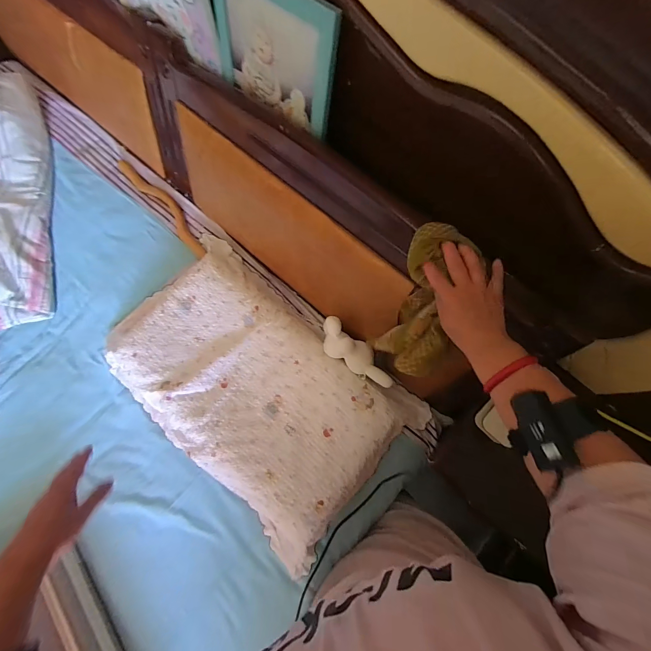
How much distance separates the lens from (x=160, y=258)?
80.9 centimetres

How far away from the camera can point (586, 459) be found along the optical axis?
1.007 ft

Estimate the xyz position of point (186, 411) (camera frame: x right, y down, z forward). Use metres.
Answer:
(-0.284, 0.175, 0.637)

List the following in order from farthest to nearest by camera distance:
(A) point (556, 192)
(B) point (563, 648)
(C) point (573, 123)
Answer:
(A) point (556, 192) → (C) point (573, 123) → (B) point (563, 648)

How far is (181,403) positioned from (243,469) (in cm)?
18.7

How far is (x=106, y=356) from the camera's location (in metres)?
0.71

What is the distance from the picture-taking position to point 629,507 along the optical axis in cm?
24.0

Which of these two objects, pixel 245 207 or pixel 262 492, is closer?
pixel 262 492

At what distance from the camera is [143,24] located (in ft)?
1.89

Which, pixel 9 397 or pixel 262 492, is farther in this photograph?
pixel 9 397

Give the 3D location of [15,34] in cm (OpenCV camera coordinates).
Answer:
(-87.2, -81.9, 87.7)

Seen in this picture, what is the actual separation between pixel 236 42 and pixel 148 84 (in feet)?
0.94

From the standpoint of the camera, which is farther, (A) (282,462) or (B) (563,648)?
(A) (282,462)

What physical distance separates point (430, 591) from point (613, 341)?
0.50 m

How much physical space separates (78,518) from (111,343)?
0.45 metres

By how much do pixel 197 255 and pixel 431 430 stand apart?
0.71 meters

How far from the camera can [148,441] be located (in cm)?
70.8

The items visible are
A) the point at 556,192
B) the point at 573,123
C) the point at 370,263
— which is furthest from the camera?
the point at 370,263

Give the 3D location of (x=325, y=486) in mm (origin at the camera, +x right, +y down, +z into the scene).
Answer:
(0, 307, 596)

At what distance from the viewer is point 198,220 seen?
0.84m

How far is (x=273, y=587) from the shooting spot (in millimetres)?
626

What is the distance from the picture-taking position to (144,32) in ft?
1.92

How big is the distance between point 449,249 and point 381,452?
1.425ft
